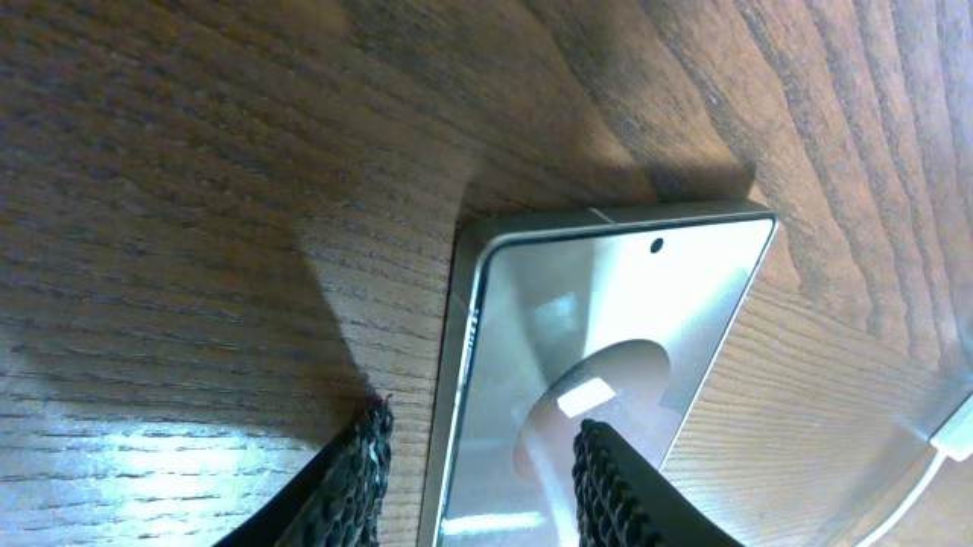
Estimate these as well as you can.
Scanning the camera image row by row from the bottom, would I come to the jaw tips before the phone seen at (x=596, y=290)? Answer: Yes.
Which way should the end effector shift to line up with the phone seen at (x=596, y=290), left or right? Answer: Right.
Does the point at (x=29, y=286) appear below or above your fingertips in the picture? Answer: Above.
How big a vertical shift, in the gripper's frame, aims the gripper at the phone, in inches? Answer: 1.1 inches up.
